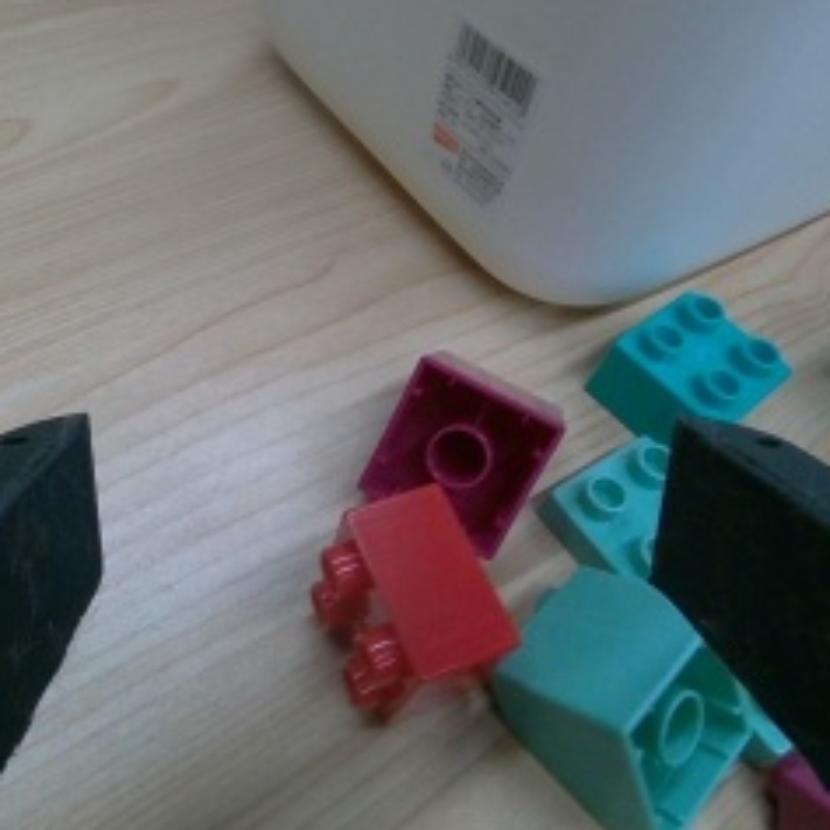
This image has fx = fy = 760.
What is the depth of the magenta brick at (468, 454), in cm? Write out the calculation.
True size ~ 3.1 cm
Opposite edges: (394, 416), (531, 487)
Size in pixels = sqrt((531 - 394)**2 + (487 - 416)**2) = 154 px
Distance from the camera = focal length * true size / size in pixels = 760 * 3.1 / 154 = 15.3 cm
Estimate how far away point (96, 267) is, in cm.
19.9
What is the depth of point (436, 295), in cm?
20.7
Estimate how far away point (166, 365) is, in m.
0.184
